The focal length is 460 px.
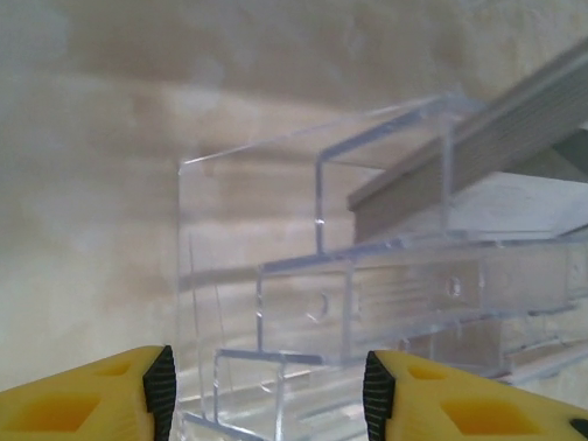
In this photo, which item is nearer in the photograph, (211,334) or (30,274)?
(30,274)

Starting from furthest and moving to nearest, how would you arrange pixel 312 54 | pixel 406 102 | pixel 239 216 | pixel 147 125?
pixel 406 102 → pixel 312 54 → pixel 239 216 → pixel 147 125

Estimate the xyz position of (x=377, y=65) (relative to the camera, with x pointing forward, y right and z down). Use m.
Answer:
(0.209, 0.038, -0.071)

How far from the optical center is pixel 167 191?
0.145 metres

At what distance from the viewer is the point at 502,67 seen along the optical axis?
0.916 ft

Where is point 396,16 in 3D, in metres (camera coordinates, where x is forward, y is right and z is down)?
(0.218, 0.049, -0.097)

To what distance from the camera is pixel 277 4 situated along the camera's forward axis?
0.174m

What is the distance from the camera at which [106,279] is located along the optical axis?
133mm

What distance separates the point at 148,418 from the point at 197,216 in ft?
0.274

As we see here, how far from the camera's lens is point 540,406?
7.0 centimetres

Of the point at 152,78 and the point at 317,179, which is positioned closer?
the point at 152,78

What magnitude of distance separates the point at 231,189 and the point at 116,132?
1.72 inches

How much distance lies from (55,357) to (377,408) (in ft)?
0.294

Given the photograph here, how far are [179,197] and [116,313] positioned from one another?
1.60 inches

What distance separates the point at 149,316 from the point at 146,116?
0.063 metres

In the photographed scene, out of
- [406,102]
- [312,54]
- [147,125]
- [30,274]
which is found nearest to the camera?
[30,274]

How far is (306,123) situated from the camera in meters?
0.182

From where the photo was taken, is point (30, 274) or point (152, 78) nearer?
point (30, 274)

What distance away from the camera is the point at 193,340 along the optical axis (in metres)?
0.150

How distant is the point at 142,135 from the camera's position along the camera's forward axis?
140 mm

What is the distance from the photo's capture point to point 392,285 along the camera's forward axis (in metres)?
0.211

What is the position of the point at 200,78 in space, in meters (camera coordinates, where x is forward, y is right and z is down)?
(0.153, -0.032, -0.048)

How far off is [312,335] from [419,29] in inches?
6.23
